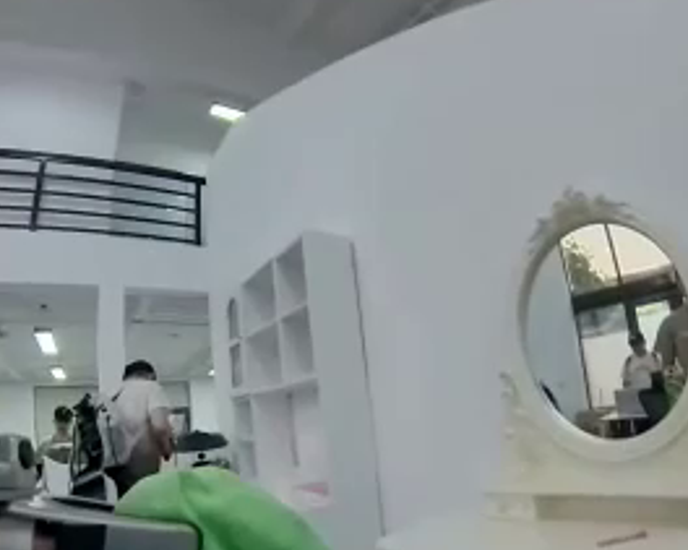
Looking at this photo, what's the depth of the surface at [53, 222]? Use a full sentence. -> The depth at the surface at [53, 222] is 3.17 m.
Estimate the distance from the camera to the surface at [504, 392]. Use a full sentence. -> The surface at [504, 392] appears at a camera distance of 1.14 m.
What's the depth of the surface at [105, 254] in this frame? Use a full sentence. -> Measured from the camera, the surface at [105, 254] is 3.27 m away.
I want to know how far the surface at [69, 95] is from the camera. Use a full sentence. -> The estimated depth of the surface at [69, 95] from the camera is 3.75 m.
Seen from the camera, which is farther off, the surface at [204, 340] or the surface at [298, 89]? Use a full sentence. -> From the camera's viewpoint, the farther of the surface at [204, 340] and the surface at [298, 89] is the surface at [204, 340].
